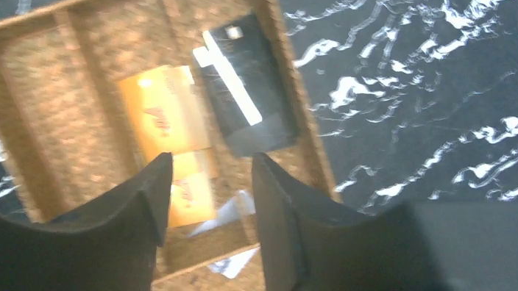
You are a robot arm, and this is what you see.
L/R offset to the brown woven tray near <43, 62>: left by 157 mm
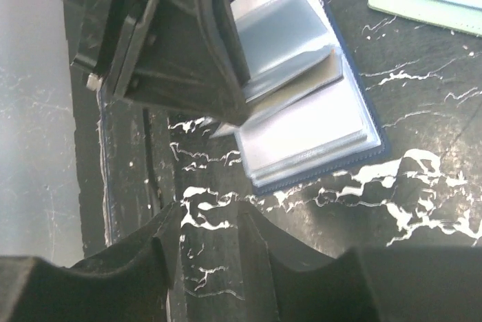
L/R offset to the card holder near <478, 21>: right by 163 mm
